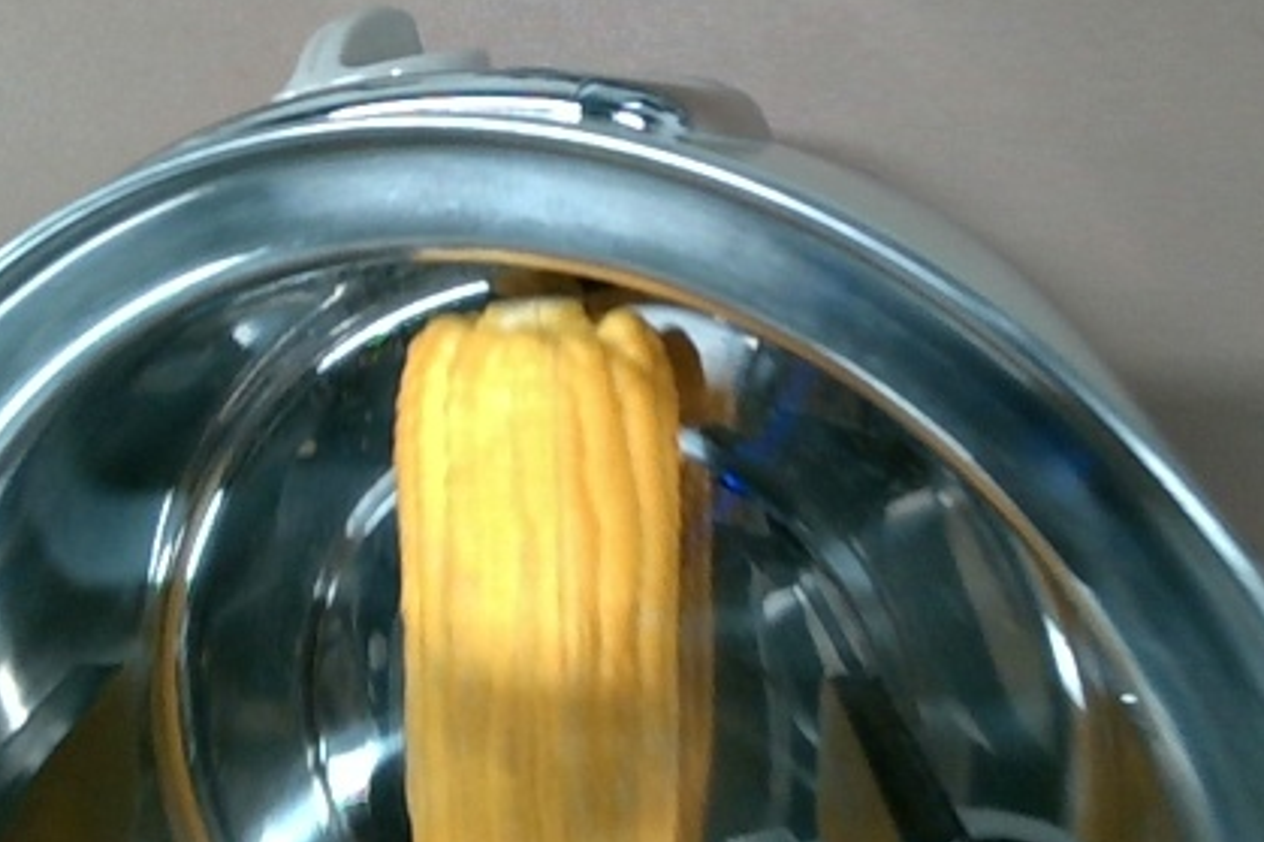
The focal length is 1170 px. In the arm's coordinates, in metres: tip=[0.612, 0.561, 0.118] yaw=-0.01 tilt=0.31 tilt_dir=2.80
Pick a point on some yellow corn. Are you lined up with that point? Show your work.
Yellow corn: pixel (544, 605)
Spot straight below the gripper: (493, 696)
Offset right in the picture ≈ 0.008 m
Offset up in the picture ≈ 0.013 m
Picture right, in the arm's axes = (cos(yaw), sin(yaw)) = (cos(-0.01), sin(-0.01)) = (1.000, -0.010)
Picture up, in the arm's axes = (-sin(yaw), cos(yaw)) = (0.010, 1.000)
Move = offset right · picture right + offset up · picture up = 0.008 · (1.000, -0.010) + 0.013 · (0.010, 1.000) = (0.008, 0.013) m
Target = tip + move = (0.612, 0.561) + (0.008, 0.013) = (0.620, 0.574) m
Distance to move = √(0.008² + 0.013²) = 0.015 m
Lined up (within 0.02 m)? 0.015 < 0.02, so yes
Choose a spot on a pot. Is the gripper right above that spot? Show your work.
Pot: pixel (499, 164)
Spot straight below the gripper: (493, 696)
Offset right in the picture ≈ 0.008 m
Offset up in the picture ≈ 0.074 m
Picture right, in the arm's axes = (cos(yaw), sin(yaw)) = (cos(-0.01), sin(-0.01)) = (1.000, -0.010)
Picture up, in the arm's axes = (-sin(yaw), cos(yaw)) = (0.010, 1.000)
Move = offset right · picture right + offset up · picture up = 0.008 · (1.000, -0.010) + 0.074 · (0.010, 1.000) = (0.009, 0.074) m
Target = tip + move = (0.612, 0.561) + (0.009, 0.074) = (0.621, 0.635) m
Distance to move = √(0.009² + 0.074²) = 0.075 m
Lined up (within 0.02 m)? 0.075 ≥ 0.02, so no
